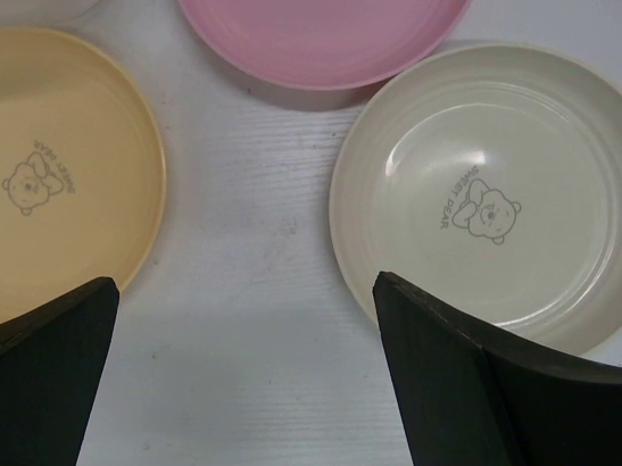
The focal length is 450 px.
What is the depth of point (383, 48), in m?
0.294
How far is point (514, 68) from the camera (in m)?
0.278
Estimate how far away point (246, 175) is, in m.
0.298
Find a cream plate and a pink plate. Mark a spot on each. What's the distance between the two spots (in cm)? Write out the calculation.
Cream plate: pixel (474, 201), depth ≈ 28.7 cm
Pink plate: pixel (326, 8), depth ≈ 29.6 cm
Difference in the image plane ≈ 15.9 cm
Depth difference = 29.6 - 28.7 = 0.9 cm
Straight-line distance = √(difference in the image plane² + depth difference²) = √(15.9² + 0.9²) = 15.9 cm
